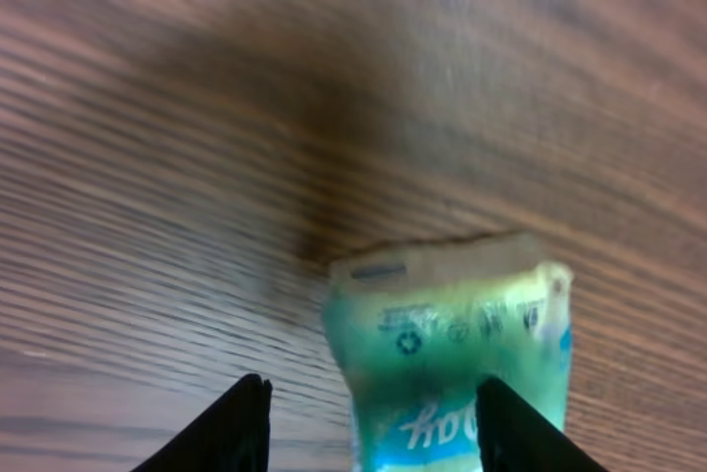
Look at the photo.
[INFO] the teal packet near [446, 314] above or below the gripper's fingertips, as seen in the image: above
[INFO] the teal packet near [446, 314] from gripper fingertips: 2 cm
